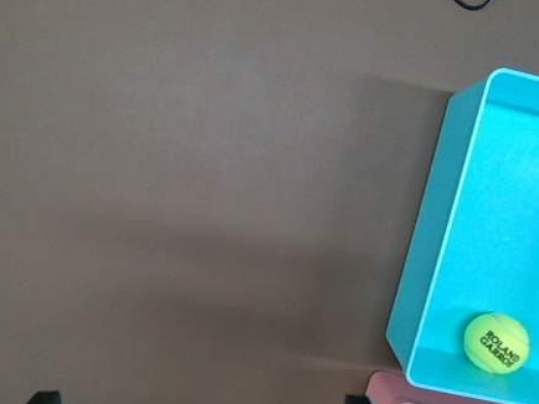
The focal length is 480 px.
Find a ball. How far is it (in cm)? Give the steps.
Pixel: (497, 341)
Endpoints: (496, 313), (496, 373)
Apparent size = 373 − 313 = 60 px
True size ≈ 6.8 cm
Distance = focal length × true size / apparent size = 480 × 6.8 / 60 = 54.4 cm
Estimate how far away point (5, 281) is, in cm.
56.8
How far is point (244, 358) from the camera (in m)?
0.59
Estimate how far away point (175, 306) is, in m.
0.58
